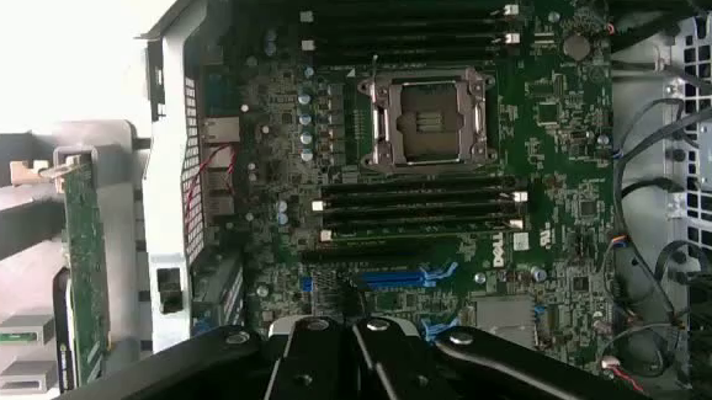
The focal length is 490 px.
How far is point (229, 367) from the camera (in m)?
0.093
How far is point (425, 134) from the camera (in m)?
0.359
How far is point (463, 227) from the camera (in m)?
0.360
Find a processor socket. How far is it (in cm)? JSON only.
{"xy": [429, 112], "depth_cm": 35.9}
